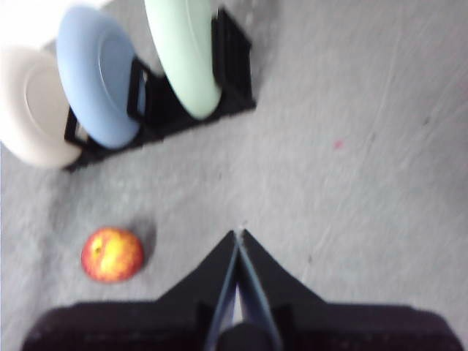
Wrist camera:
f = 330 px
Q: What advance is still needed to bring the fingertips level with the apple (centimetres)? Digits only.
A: 23.7
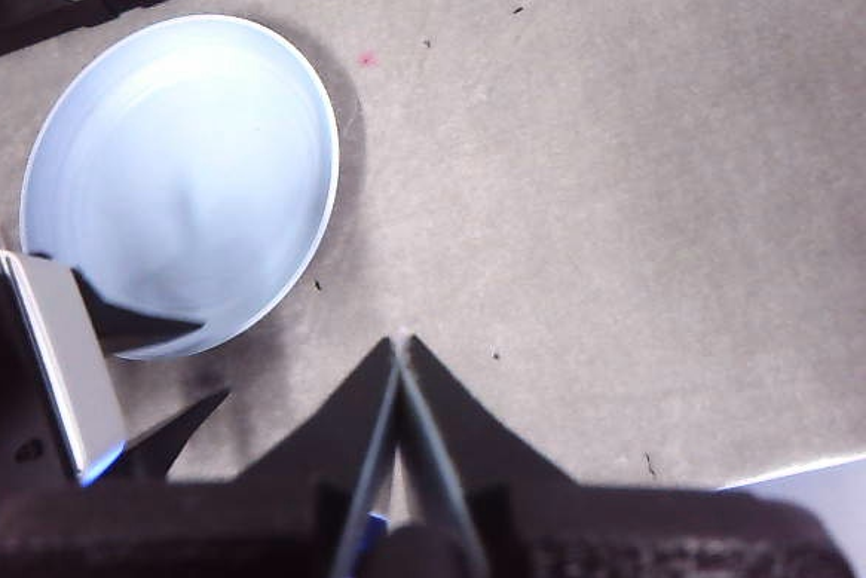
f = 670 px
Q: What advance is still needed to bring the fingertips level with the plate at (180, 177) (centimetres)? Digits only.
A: 26.7
